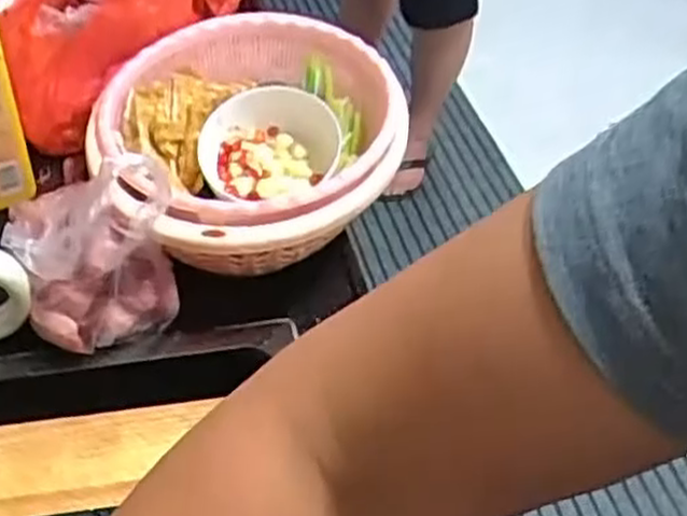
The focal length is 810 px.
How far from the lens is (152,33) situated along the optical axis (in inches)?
30.25

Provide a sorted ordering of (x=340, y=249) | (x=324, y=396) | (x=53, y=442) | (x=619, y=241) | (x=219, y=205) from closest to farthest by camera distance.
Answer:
(x=619, y=241)
(x=324, y=396)
(x=53, y=442)
(x=219, y=205)
(x=340, y=249)

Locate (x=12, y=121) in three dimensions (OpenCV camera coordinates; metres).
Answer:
(-0.286, -0.118, 0.686)

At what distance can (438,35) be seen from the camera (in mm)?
1693

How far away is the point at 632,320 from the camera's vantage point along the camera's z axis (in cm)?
21.0

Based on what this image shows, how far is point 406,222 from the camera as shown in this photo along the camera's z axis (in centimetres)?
180.2

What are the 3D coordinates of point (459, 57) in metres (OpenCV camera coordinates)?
(0.224, -0.400, 1.807)

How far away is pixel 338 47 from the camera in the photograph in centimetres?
73.3

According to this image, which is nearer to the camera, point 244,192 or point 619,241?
point 619,241

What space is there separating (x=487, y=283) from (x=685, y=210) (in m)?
0.049

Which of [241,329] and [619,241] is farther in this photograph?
[241,329]

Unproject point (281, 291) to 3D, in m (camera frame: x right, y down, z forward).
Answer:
(-0.058, 0.032, 0.740)

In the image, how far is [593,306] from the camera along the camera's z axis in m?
0.214

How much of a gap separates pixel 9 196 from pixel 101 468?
0.987ft

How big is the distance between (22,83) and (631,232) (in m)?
0.651

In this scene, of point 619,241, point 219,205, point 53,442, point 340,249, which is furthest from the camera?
point 340,249

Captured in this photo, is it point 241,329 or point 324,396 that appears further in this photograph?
point 241,329

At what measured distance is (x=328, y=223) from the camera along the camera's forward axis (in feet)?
2.049

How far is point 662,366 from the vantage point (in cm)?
21.0

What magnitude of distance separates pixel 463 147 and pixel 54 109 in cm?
134.9

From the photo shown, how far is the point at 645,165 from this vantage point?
0.722ft

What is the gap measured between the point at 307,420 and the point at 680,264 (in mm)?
109

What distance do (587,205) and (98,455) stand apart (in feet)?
1.421
